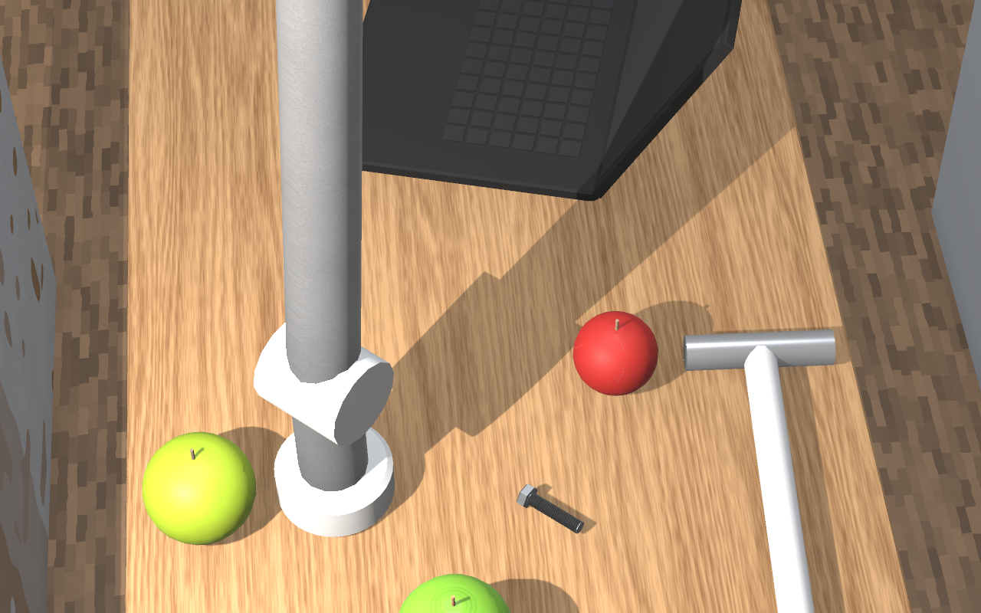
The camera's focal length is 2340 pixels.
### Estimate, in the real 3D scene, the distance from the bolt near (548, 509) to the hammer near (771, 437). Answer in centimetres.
roughly 17 centimeters

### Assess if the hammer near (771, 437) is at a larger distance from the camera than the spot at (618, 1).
No.

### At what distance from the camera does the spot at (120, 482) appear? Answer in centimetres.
I'd estimate 251 centimeters.

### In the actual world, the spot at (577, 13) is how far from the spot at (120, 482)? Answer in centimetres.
Close to 84 centimeters.

